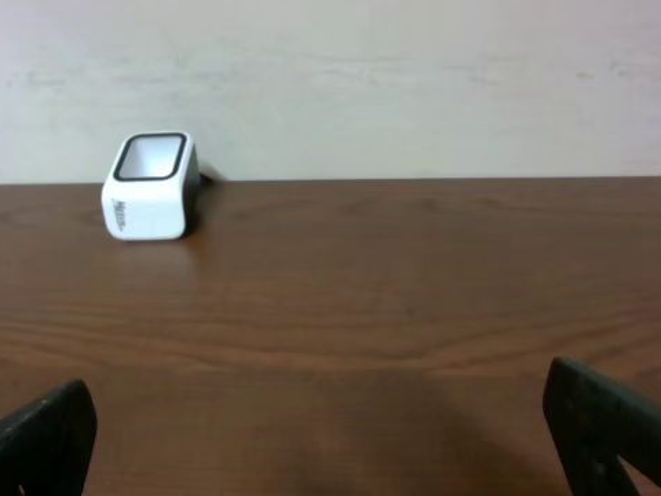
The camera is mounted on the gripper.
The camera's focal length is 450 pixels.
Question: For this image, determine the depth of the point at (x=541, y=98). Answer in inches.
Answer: about 22.0 in

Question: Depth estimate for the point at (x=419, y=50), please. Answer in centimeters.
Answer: about 53.1 cm

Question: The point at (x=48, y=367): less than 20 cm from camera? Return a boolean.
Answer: false

